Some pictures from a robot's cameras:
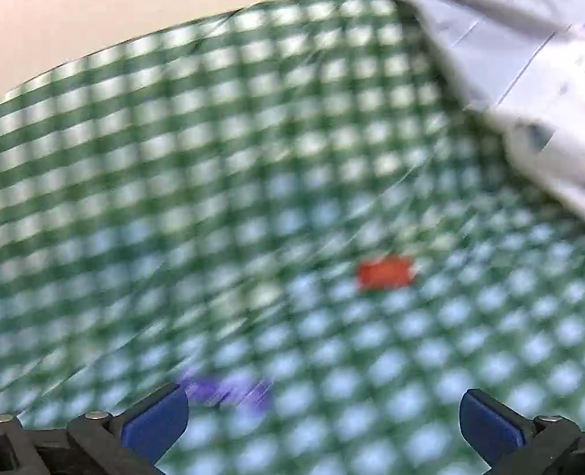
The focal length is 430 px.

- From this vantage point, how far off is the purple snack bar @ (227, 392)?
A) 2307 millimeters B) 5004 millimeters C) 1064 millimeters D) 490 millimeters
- D)
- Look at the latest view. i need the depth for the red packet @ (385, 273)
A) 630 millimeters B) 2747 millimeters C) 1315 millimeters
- A)
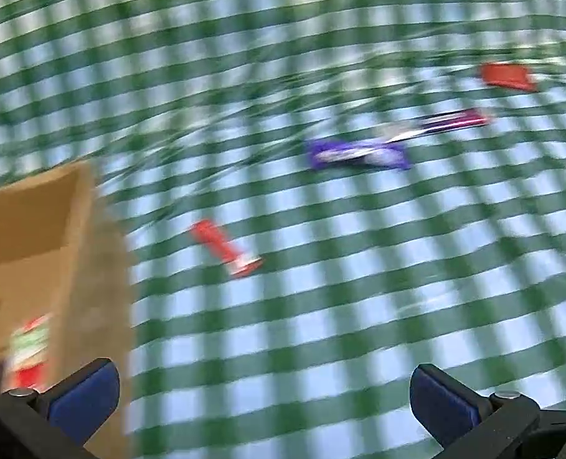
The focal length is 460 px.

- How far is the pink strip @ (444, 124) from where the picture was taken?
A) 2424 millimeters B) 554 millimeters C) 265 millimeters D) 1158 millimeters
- B)
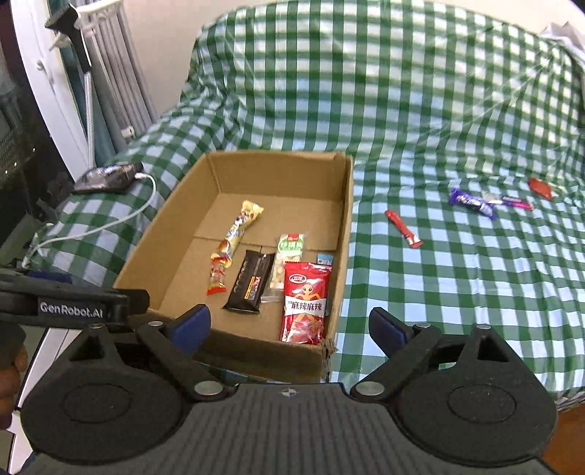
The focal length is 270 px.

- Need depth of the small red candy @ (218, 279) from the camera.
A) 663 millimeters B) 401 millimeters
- B)
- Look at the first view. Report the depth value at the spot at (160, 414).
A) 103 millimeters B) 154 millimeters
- A)
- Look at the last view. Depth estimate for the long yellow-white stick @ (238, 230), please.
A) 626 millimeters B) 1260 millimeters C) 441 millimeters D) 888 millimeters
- C)
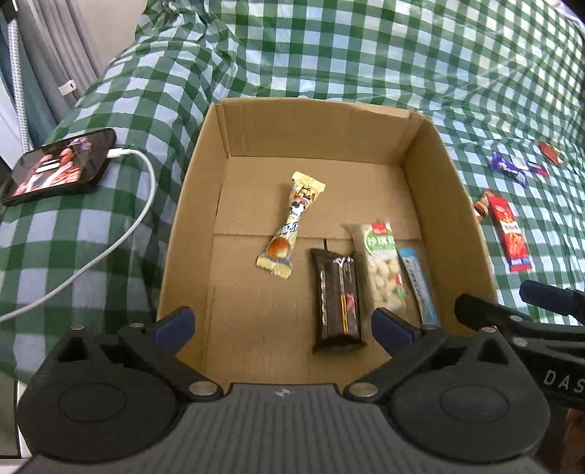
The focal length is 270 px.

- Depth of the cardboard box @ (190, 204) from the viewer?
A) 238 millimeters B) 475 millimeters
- A)
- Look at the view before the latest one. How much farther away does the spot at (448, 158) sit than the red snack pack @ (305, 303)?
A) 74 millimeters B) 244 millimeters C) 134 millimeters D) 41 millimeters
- B)
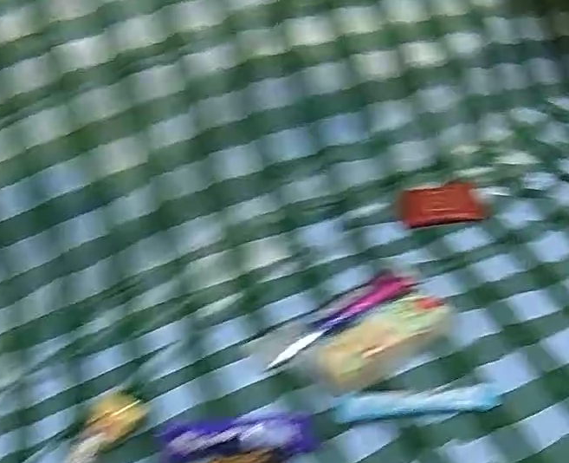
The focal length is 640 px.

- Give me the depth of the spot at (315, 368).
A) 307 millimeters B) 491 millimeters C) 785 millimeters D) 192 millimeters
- B)
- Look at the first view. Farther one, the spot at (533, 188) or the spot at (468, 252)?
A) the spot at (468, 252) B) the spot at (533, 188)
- B)
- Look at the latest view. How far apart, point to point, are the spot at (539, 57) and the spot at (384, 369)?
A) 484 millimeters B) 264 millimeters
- A)
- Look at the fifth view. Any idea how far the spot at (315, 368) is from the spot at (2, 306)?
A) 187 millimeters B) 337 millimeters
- B)
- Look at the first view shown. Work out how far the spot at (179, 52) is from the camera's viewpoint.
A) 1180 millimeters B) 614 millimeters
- B)
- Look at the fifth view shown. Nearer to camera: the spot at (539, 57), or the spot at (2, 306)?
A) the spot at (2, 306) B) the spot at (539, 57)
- A)
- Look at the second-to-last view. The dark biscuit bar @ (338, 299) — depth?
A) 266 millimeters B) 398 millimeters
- A)
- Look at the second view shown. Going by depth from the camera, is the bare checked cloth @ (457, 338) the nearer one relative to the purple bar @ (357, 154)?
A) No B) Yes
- B)
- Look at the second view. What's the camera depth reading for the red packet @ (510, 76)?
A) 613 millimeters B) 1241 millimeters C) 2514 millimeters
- A)
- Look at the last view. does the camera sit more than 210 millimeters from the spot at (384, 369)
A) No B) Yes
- B)
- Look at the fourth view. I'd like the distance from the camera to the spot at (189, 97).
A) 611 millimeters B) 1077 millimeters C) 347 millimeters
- C)
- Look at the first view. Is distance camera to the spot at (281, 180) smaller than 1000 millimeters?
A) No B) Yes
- B)
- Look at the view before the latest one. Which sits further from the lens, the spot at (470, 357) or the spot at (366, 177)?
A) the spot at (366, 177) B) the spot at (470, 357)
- A)
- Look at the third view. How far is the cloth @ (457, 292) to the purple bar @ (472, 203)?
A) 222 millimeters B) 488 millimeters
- A)
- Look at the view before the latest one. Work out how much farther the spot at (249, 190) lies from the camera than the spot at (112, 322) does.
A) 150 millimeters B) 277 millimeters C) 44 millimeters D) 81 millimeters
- A)
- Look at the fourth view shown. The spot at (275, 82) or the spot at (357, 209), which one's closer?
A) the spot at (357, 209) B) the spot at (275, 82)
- A)
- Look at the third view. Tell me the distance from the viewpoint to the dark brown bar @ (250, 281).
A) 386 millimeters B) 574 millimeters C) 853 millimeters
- A)
